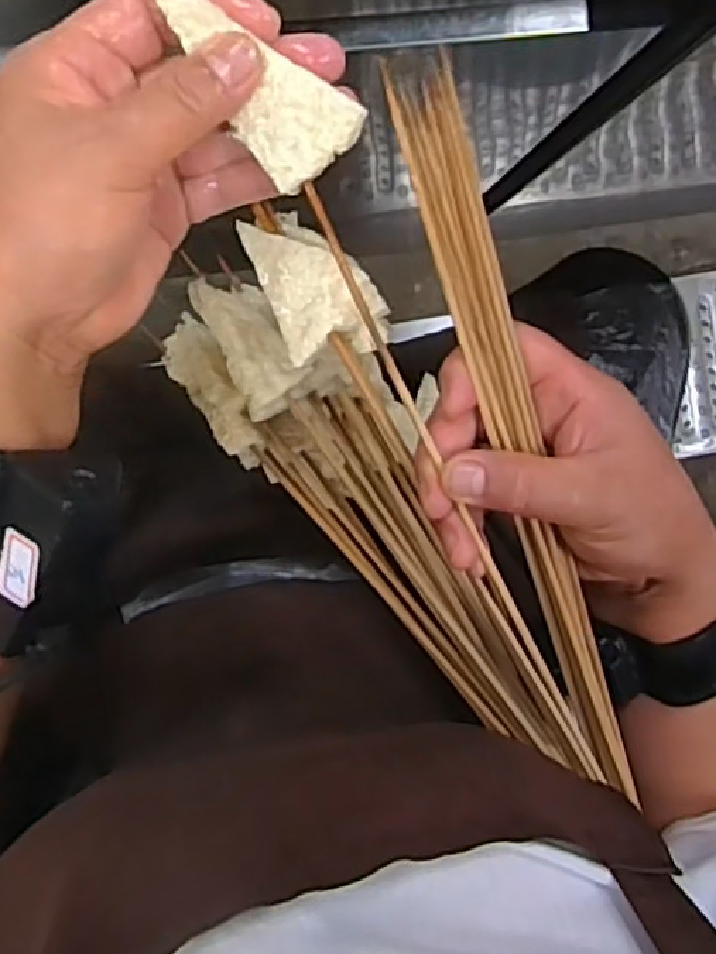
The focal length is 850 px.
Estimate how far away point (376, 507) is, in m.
0.328
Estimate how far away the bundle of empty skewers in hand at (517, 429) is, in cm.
31.7
